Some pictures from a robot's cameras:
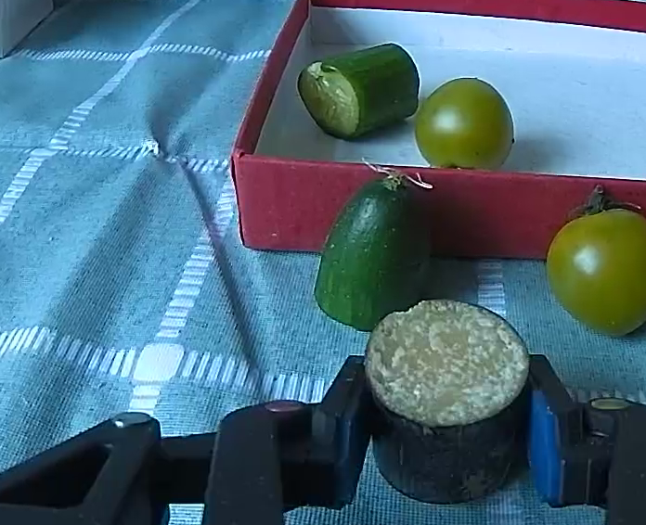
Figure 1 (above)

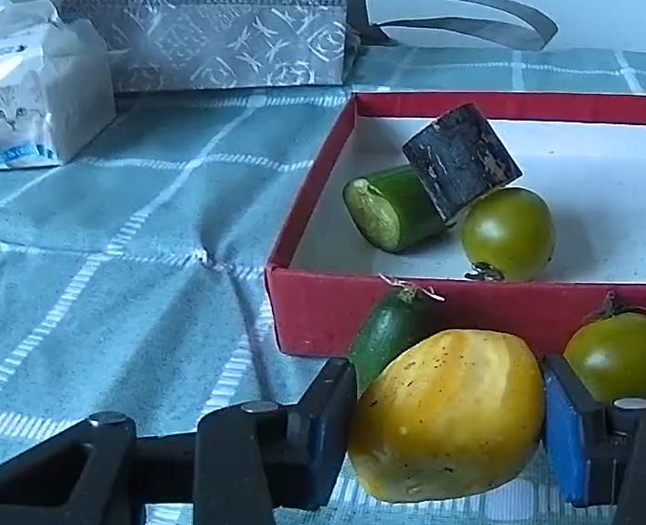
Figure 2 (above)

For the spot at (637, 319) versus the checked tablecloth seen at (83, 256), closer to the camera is the spot at (637, 319).
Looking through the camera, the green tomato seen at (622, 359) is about 17.8 centimetres away.
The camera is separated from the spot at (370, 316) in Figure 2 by 19.7 centimetres.
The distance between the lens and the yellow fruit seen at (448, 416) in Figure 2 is 12.7 centimetres.
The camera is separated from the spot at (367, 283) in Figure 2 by 21.2 centimetres.
